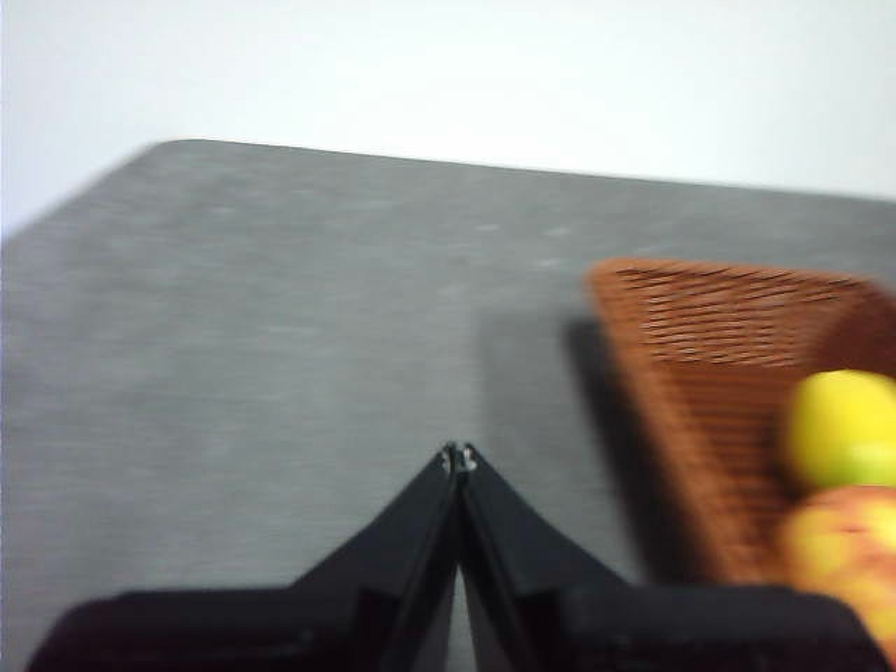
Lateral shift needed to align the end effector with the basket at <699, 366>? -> right 148 mm
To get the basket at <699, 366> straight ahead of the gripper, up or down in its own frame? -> down
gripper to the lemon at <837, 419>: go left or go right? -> right
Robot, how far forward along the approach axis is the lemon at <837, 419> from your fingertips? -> 132 mm
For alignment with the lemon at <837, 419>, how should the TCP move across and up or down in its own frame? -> right 164 mm / down 59 mm
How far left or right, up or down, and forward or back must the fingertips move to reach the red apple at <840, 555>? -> right 118 mm / down 60 mm / forward 46 mm
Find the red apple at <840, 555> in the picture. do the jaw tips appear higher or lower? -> higher
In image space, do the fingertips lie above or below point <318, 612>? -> above
